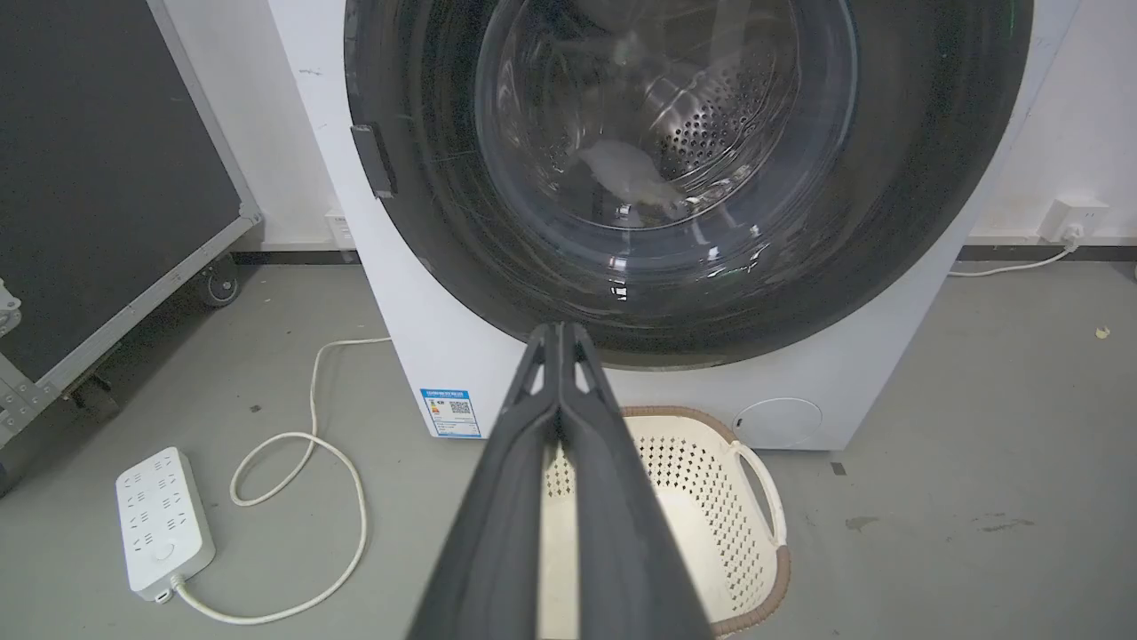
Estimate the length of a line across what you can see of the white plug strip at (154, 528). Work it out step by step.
Physical size ≈ 11.7 cm
Edges: (122, 538), (203, 513)
Apparent size = √((203 − 122)² + (538 − 513)²) = 85 px
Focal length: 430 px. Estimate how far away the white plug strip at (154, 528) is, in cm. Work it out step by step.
Depth = focal length × physical size ÷ apparent size = 430 × 11.7 ÷ 85 = 59.2 cm
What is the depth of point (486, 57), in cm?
35.0
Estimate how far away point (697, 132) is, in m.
0.408
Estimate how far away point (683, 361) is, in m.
0.466
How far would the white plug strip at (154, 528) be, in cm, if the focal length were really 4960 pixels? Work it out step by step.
Depth = focal length × physical size ÷ apparent size = 4960 × 11.7 ÷ 85 = 682.7 cm
